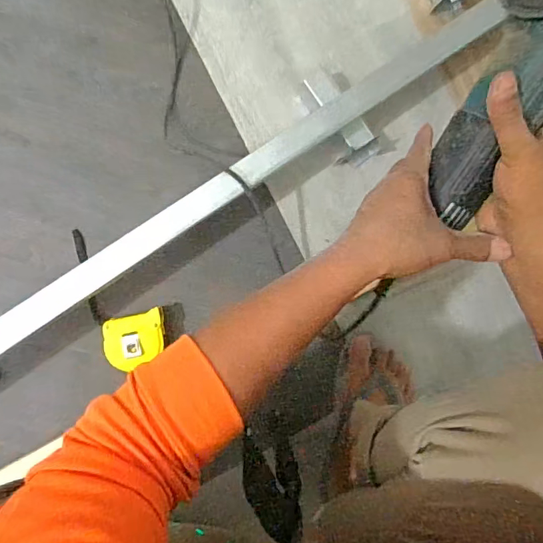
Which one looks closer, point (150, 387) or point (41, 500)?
point (41, 500)

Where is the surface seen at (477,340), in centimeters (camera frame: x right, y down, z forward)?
(30.4, 10.1, 69.1)

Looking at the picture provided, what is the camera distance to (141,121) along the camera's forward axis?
2.127ft

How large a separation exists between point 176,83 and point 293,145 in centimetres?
20.2

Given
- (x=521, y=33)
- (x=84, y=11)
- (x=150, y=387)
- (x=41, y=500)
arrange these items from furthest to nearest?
1. (x=84, y=11)
2. (x=521, y=33)
3. (x=150, y=387)
4. (x=41, y=500)

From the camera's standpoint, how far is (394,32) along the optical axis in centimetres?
66.0

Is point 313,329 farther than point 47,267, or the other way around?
point 47,267

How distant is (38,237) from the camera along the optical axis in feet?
2.115

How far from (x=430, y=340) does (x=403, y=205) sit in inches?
15.53

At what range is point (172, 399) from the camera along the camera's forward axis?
0.312 metres

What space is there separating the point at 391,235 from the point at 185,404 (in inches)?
7.72

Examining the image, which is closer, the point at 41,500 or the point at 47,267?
the point at 41,500

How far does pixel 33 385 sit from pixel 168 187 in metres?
0.328

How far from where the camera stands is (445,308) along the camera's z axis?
696 mm

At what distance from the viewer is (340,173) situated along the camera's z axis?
0.669m

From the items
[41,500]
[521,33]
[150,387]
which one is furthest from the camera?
[521,33]

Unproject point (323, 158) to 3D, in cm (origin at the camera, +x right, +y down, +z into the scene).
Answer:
(7.5, -16.5, 67.5)

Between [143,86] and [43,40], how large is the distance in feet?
0.489

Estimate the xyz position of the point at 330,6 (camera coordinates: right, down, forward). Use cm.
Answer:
(8.5, -38.3, 67.0)

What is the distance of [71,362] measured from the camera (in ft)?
2.098

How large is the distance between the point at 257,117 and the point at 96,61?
0.767 ft

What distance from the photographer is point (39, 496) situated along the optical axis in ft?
0.911

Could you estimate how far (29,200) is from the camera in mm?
646
